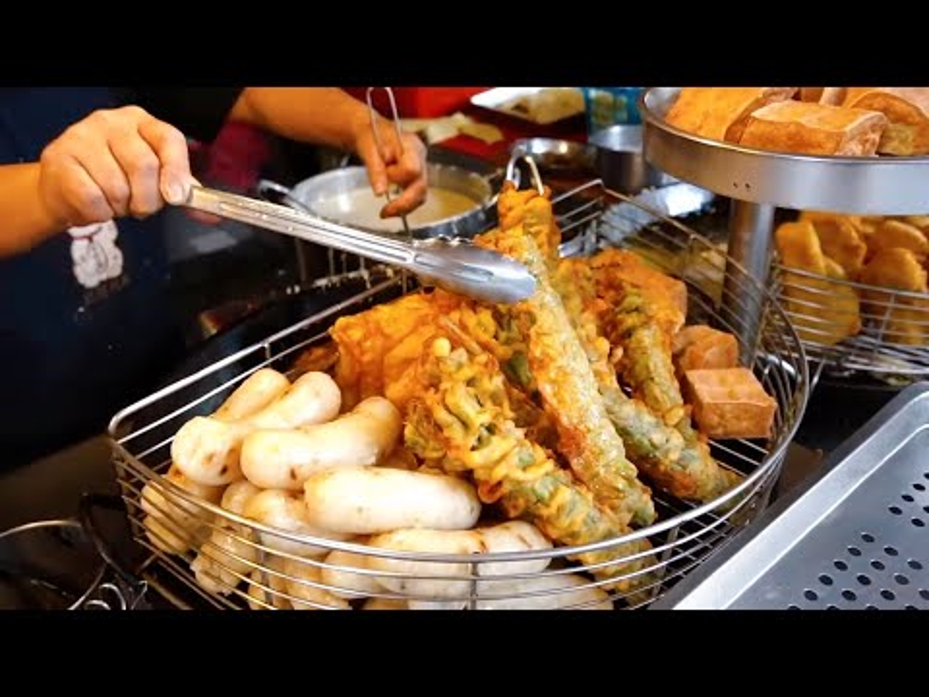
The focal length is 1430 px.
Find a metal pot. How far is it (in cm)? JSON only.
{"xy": [364, 208], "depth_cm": 161.3}
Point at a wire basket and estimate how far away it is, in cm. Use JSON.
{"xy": [459, 575], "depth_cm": 88.9}
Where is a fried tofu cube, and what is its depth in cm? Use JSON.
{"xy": [705, 349], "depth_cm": 112.5}
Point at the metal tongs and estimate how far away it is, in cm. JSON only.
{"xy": [386, 248], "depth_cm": 95.9}
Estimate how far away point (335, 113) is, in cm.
150.2
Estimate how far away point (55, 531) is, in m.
1.027
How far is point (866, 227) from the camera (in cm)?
132.6
